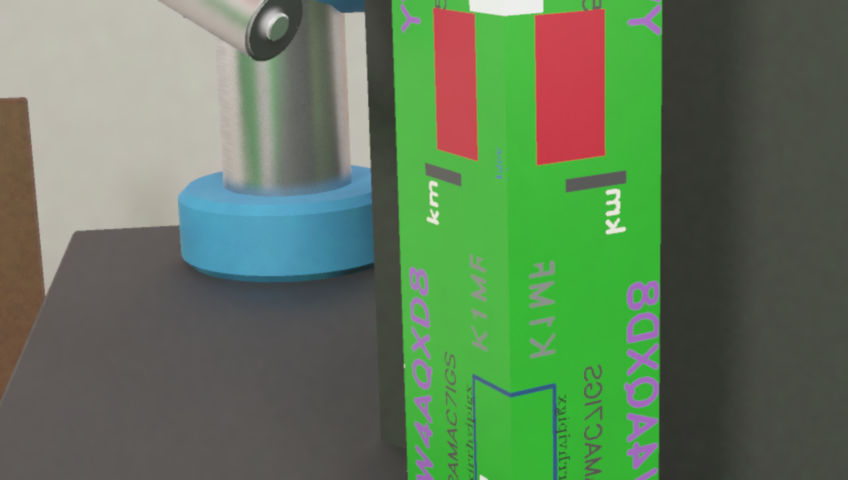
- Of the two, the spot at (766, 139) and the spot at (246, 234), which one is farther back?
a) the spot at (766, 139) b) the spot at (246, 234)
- b
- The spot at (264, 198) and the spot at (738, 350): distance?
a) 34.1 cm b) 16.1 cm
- a
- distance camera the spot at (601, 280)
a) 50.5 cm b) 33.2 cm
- b
